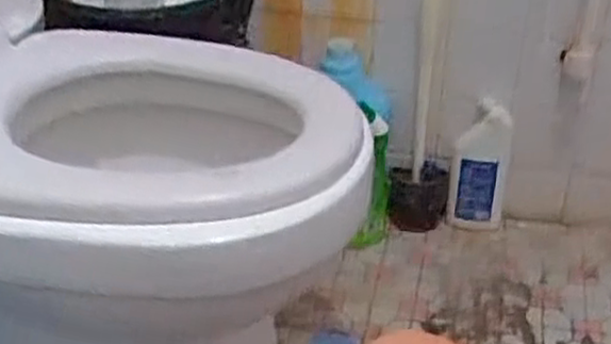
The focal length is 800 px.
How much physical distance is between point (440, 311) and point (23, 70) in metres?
0.631

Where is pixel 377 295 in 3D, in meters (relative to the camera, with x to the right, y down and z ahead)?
(0.106, 0.183, 1.174)

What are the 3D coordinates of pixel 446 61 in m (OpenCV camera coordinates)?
(0.222, -0.174, 1.257)

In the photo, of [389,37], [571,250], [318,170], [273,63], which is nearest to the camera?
[318,170]

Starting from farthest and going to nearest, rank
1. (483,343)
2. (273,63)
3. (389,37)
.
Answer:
(389,37) → (483,343) → (273,63)

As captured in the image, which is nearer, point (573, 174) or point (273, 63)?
point (273, 63)

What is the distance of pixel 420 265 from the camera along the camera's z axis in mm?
1221

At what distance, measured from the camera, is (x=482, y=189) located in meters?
1.273

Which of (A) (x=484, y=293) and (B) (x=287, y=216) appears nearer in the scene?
(B) (x=287, y=216)

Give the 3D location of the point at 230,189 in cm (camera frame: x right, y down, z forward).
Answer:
(-6.2, 1.5, 67.9)

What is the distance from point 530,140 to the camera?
124.7 centimetres

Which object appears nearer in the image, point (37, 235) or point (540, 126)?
point (37, 235)

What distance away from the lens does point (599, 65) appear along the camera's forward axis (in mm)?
1160

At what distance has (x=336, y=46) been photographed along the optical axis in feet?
3.998

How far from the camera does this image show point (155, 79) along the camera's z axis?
0.877 m

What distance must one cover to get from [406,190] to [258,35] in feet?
1.121

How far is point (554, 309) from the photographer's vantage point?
1152 millimetres

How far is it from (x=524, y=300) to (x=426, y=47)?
16.32 inches

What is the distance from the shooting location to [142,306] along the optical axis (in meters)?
0.698

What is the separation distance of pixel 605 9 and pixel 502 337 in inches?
18.99

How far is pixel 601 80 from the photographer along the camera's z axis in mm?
1179

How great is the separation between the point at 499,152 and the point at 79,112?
2.149ft

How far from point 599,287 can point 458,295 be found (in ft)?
0.737
